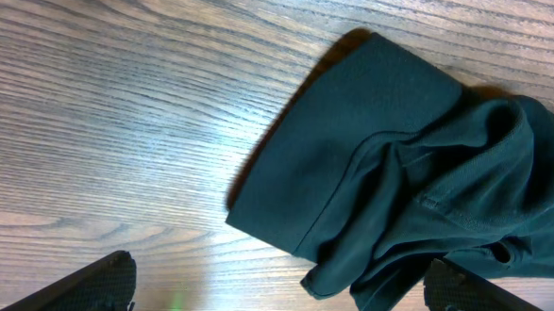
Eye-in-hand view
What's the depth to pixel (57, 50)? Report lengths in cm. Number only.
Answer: 14.6
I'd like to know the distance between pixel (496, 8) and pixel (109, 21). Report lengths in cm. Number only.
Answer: 19.3
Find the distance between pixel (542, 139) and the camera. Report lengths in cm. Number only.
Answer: 19.4
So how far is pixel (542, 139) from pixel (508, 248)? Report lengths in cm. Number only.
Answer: 11.8
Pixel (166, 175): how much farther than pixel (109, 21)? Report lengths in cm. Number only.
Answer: 5.9
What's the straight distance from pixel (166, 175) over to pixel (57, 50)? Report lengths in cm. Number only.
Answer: 8.9
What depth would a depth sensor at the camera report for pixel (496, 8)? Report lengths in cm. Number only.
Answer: 15.7
